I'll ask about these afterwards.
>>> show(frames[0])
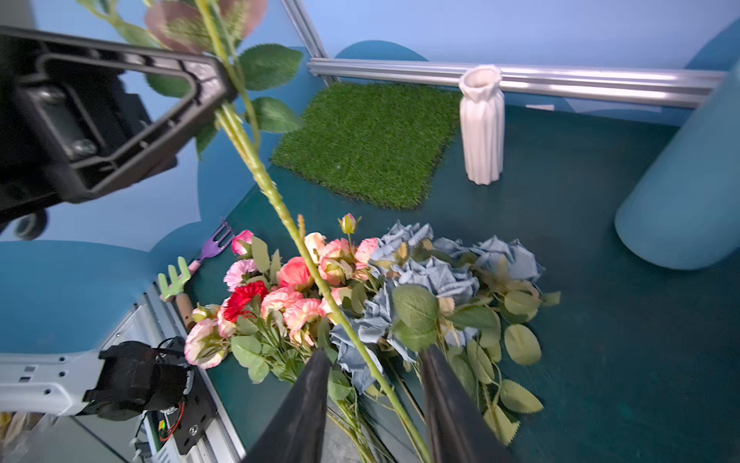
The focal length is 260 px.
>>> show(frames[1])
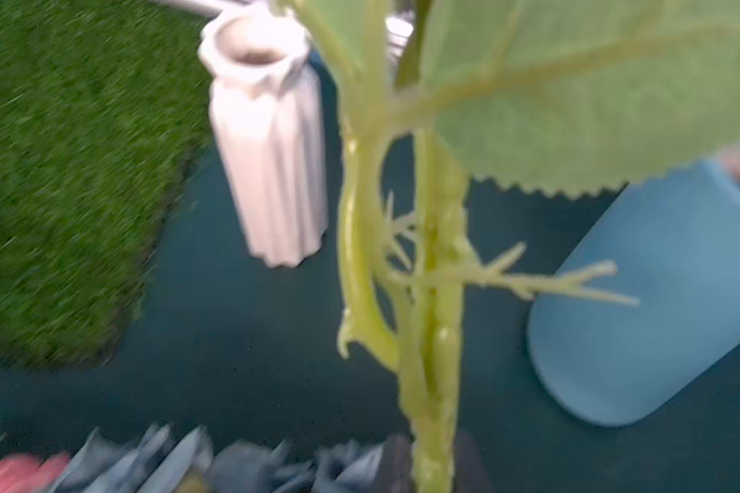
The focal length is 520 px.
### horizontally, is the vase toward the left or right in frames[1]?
Left.

